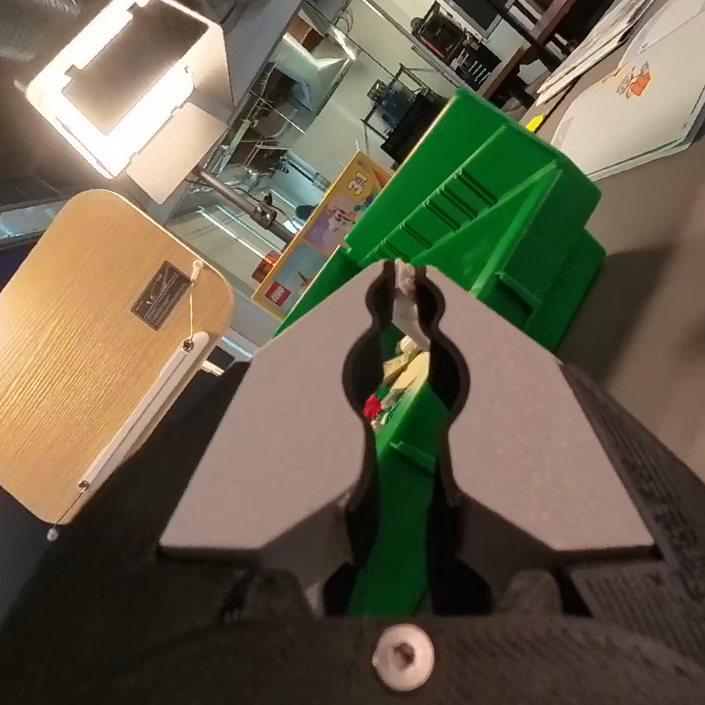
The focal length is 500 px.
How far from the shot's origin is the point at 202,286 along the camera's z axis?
0.572 metres

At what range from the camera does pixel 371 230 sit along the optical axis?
37.1 cm

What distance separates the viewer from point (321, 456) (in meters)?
0.079

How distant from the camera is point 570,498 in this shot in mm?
69

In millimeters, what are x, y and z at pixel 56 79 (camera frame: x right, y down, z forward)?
(-319, -304, 568)

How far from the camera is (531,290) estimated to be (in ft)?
0.621

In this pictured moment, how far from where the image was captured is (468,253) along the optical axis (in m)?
0.282

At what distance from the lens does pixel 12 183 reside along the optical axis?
3.730 meters

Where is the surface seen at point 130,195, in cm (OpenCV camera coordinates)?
(-215.7, -160.2, 514.8)

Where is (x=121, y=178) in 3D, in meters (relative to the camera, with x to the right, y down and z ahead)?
(-2.166, -1.713, 4.967)

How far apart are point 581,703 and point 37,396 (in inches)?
26.74

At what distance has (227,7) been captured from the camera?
4.311 m

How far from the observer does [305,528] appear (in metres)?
0.069

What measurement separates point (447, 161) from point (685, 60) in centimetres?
14.6
